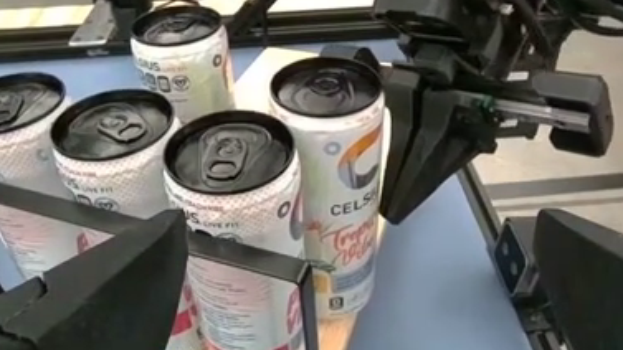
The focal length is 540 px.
Input: Along the approach direction, how far is the pale can at pixel column 0, row 116 past the fingertips?
Output: approx. 5.4 inches
Input: Does the pale can at pixel column 0, row 116 lie on the left-hand or right-hand side of the gripper?
Output: left
